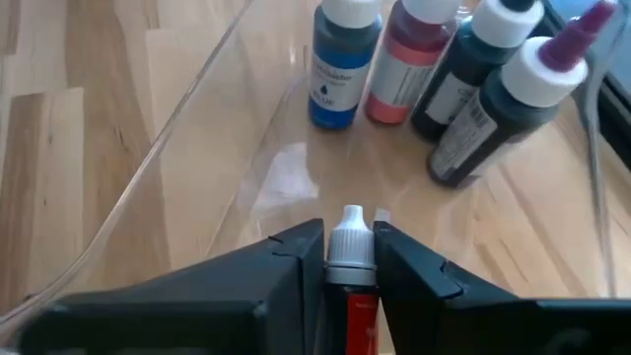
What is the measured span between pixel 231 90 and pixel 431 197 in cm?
15.5

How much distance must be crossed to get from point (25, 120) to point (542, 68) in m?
0.286

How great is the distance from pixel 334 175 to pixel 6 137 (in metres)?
0.203

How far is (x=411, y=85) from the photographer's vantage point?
0.190 meters

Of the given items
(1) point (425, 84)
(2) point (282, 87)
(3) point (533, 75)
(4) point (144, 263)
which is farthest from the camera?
(2) point (282, 87)

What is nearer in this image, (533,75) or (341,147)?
(533,75)

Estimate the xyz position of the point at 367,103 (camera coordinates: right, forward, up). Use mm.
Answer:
(31, 219, 52)

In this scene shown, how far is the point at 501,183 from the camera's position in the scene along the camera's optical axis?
214 millimetres

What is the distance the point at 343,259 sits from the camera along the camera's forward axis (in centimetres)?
9.0

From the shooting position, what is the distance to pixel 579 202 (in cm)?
21.4

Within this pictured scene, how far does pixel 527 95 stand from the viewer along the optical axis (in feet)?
0.441

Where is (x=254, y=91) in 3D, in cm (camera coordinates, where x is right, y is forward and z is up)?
(-4.7, 22.7, 6.2)

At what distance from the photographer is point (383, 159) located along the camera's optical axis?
0.214 meters

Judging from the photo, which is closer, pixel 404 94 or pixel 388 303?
pixel 388 303

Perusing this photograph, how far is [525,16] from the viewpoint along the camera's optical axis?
0.458 ft

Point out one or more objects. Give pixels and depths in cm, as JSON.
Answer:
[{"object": "white-capped food coloring bottle", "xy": [350, 248], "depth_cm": 9.1}]

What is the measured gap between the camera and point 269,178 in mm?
200

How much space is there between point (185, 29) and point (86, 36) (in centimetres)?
7.0
